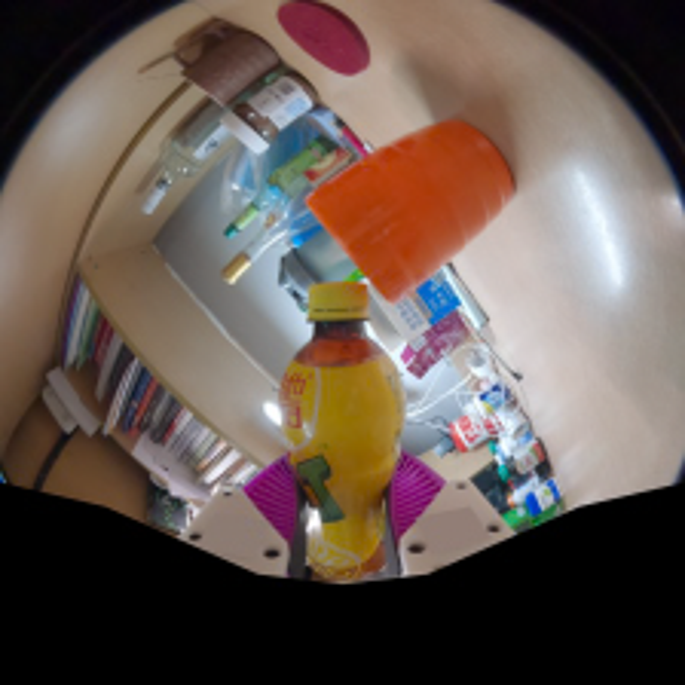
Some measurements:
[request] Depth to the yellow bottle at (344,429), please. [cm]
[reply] About 9.3cm from the camera.
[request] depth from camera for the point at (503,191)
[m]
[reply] Looks like 0.099m.
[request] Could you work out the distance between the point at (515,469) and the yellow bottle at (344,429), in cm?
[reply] Estimated: 53.0cm.
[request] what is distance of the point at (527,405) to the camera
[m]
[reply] I'd say 0.399m.
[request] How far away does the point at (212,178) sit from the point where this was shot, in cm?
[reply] Close to 56.8cm.
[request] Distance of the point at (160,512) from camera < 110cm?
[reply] Yes.
